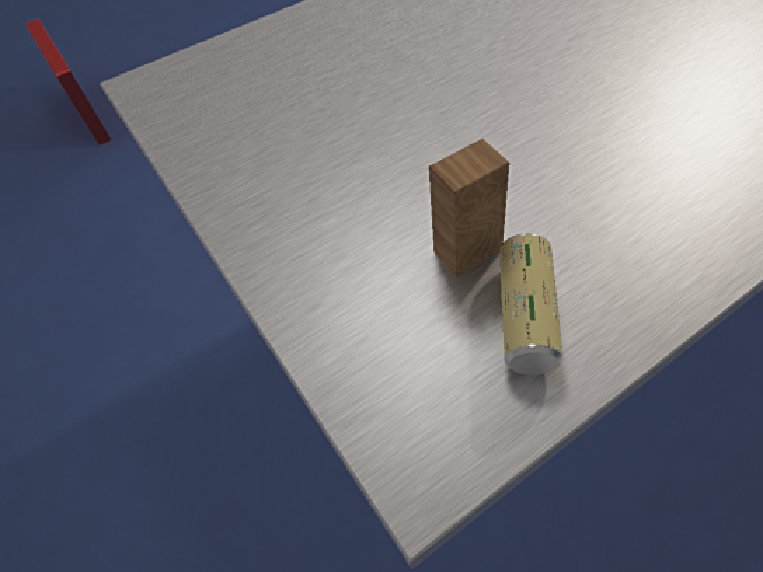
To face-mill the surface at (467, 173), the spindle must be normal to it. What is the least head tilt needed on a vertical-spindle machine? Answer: about 0 deg
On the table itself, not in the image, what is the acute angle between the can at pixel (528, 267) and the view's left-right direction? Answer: about 86 deg
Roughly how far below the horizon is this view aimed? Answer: about 55 deg
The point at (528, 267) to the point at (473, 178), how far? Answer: about 0.10 m
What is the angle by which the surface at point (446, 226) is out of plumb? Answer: about 0 deg
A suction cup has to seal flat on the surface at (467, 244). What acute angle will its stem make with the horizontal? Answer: about 0 deg
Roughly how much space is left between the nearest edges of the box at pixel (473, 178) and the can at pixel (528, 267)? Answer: about 0.01 m
